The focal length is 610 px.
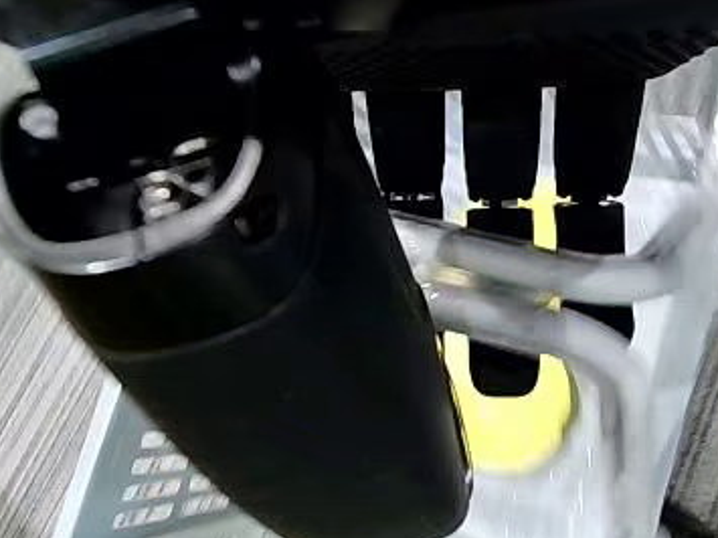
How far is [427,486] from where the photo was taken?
0.299ft

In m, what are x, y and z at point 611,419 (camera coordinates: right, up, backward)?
(0.061, -0.037, -0.141)

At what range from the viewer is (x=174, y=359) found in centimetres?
6.5

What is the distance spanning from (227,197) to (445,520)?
6.9cm

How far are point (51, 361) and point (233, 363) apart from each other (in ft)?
4.36

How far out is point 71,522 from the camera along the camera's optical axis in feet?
0.93

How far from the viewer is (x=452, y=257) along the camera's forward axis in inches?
4.16

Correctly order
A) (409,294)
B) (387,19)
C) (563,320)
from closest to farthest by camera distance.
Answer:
(387,19)
(409,294)
(563,320)

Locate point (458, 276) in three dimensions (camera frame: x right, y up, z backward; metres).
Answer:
(0.017, -0.001, -0.105)

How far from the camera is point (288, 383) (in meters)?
0.07

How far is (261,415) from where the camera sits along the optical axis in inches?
2.85

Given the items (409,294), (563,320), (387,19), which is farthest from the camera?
(563,320)

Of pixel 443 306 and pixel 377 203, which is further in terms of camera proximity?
pixel 443 306

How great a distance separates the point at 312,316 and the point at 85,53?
34 mm

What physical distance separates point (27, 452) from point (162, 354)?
1.28 meters

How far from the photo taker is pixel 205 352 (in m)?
0.07

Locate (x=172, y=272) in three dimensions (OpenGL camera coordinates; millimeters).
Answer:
(-17, 0, -59)

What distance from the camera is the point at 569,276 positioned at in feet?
0.34

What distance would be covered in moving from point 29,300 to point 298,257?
1.51 meters

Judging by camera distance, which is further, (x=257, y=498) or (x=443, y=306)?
(x=443, y=306)

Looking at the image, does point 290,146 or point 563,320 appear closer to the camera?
point 290,146

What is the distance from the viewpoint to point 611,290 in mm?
106

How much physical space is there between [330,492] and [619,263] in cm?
6.5
